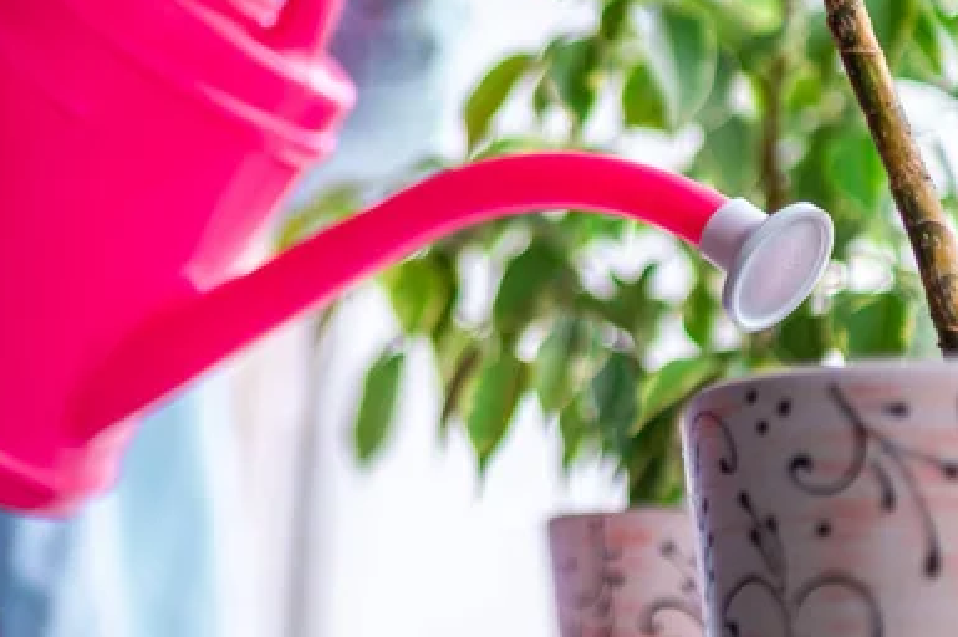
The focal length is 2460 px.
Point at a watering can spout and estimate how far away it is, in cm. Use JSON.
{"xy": [439, 212], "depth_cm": 74.5}
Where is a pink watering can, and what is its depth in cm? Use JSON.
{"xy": [143, 182], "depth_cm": 88.6}
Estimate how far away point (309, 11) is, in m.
0.866
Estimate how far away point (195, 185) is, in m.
0.879
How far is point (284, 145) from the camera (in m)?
0.877
